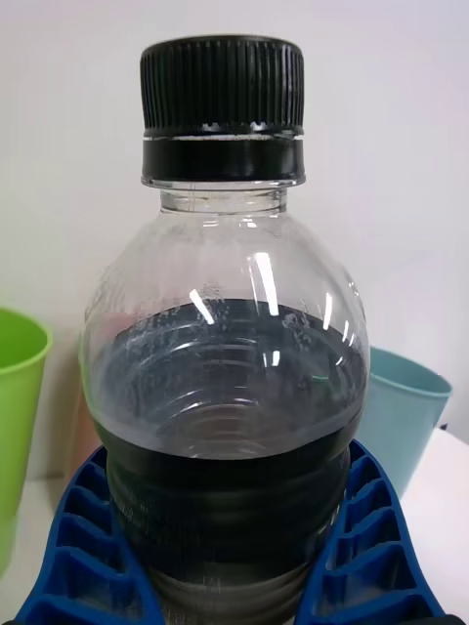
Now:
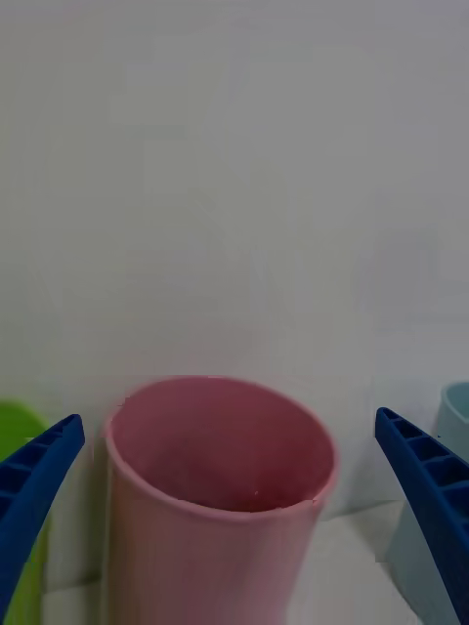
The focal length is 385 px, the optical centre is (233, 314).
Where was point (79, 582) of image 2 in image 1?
[45, 477]
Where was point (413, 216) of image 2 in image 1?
[319, 211]
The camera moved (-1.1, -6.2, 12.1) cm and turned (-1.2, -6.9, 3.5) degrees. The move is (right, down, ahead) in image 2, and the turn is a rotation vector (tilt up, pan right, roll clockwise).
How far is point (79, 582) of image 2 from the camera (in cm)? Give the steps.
Match in image 1: (45, 477)
Lens distortion: small
With the camera's turn undone = (45, 477) rotated by (1.2, 6.9, -3.5) degrees = (110, 469)
Disparity in y = 469 − 582 = -113 px
Pixels from centre = 469 − 314 = 155 px
Depth = (focal length × move down − pixels from centre × move ahead) / disparity = (385 × (-6.2) − 155 × 12.1) / (-113) = (-2387 − 1875.5) / (-113) = -4262.5 / (-113) = 37.7 cm
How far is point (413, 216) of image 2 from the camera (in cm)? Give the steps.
Match in image 1: (319, 211)
Lens distortion: small
With the camera's turn undone = (319, 211) rotated by (1.2, 6.9, -3.5) degrees = (363, 192)
Disparity in x = 363 − 413 = -50 px
Pixels from centre = 363 − 233 = 130 px
Depth = (focal length × move right − pixels from centre × move ahead) / disparity = (385 × (-1.1) − 130 × 12.1) / (-50) = (-423.5 − 1573) / (-50) = -1996.5 / (-50) = 39.9 cm
